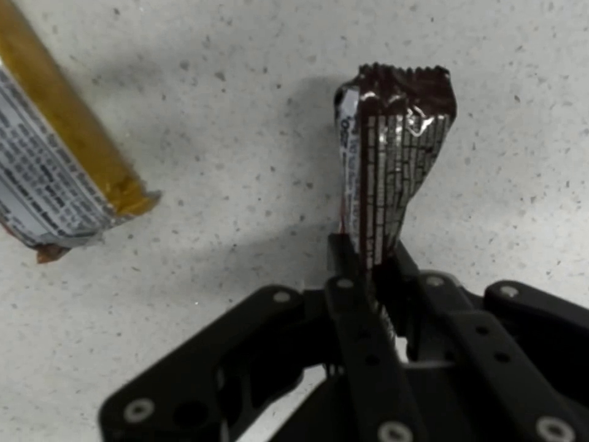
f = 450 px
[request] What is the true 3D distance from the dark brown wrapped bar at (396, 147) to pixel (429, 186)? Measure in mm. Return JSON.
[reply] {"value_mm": 52}
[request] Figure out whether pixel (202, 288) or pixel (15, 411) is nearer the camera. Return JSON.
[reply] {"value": "pixel (202, 288)"}
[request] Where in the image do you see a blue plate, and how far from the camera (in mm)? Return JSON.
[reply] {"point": null, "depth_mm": null}
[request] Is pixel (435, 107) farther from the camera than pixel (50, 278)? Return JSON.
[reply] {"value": false}
